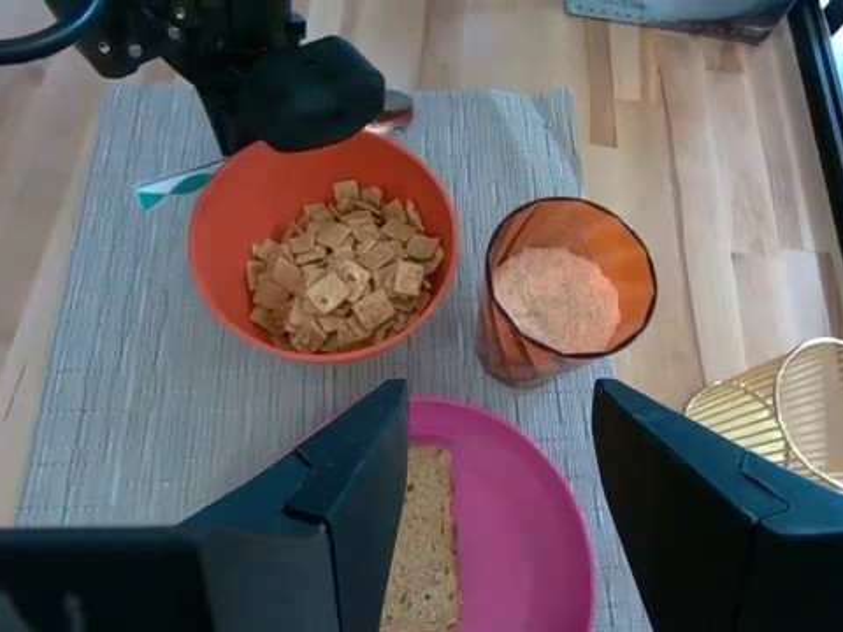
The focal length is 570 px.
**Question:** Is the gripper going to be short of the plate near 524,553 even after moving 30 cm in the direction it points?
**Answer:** No

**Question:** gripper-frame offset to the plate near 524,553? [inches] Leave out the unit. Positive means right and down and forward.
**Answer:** [+1.0, +7.5, +6.6]

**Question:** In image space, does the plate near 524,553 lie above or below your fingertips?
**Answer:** Below

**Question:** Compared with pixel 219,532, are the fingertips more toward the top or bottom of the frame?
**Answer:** Top

